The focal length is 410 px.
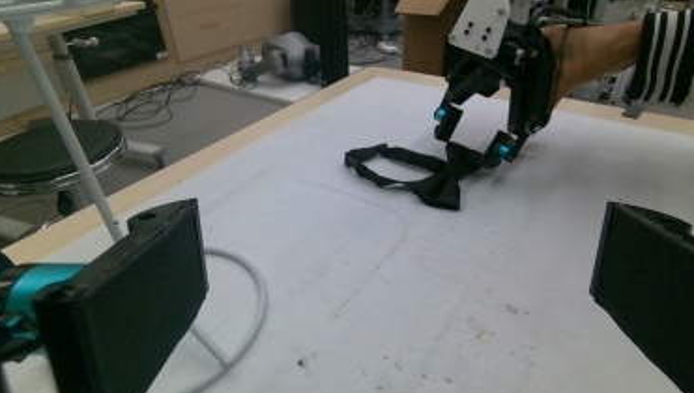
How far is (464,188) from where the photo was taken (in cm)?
40.3

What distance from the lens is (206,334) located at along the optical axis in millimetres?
273

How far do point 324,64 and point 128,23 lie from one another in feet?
5.371

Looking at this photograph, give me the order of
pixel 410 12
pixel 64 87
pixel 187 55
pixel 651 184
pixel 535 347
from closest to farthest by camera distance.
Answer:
pixel 535 347 < pixel 651 184 < pixel 64 87 < pixel 410 12 < pixel 187 55

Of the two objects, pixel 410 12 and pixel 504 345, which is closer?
pixel 504 345

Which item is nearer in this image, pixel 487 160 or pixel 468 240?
pixel 468 240

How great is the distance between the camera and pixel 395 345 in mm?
259

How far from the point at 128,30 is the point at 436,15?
1839 mm

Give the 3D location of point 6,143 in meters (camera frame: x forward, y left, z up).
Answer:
(1.043, 0.863, 0.135)

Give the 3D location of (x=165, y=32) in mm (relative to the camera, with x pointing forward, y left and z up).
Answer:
(2643, 1177, 1062)

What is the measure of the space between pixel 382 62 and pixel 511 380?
284.7cm

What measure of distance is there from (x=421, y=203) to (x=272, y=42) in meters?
2.377

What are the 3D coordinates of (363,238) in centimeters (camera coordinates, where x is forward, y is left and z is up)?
(34.6, -1.4, -3.6)

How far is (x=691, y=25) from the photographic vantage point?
1.134 feet

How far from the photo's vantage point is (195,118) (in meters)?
2.205

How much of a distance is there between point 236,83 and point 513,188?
7.953 feet

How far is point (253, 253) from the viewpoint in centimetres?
33.7

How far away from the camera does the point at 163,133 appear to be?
2.056 metres

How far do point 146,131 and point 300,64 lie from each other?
94.5 centimetres

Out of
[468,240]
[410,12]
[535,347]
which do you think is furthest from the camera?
[410,12]

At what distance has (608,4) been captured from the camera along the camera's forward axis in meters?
3.108

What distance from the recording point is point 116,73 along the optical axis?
247.6 cm
